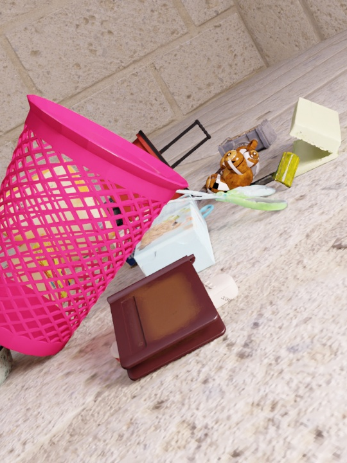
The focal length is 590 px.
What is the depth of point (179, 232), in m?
0.678
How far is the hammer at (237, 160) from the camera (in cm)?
100.8
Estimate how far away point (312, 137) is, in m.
0.798
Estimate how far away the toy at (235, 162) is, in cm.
88.8
